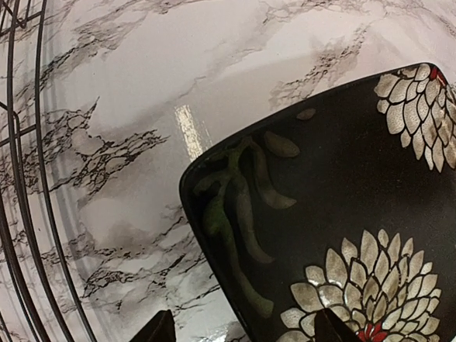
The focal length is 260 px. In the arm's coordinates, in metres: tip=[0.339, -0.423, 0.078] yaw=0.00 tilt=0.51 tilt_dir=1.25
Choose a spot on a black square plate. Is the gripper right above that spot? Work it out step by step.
Black square plate: pixel (338, 213)
Where the gripper would land: (240, 314)
Error right in the picture ≈ 0.053 m
Error up in the picture ≈ 0.041 m
Picture right, in the arm's axes = (cos(yaw), sin(yaw)) = (cos(0.00), sin(0.00)) = (1.000, 0.000)
Picture up, in the arm's axes = (-sin(yaw), cos(yaw)) = (0.000, 1.000)
Move = error right × picture right + error up × picture up = 0.053 × (1.000, 0.000) + 0.041 × (0.000, 1.000) = (0.053, 0.041) m
Goal = tip + move = (0.339, -0.423) + (0.053, 0.041) = (0.392, -0.382) m
Length of the move = √(0.053² + 0.041²) = 0.067 m
Lined up (within 0.02 m)? 0.067 ≥ 0.02, so no
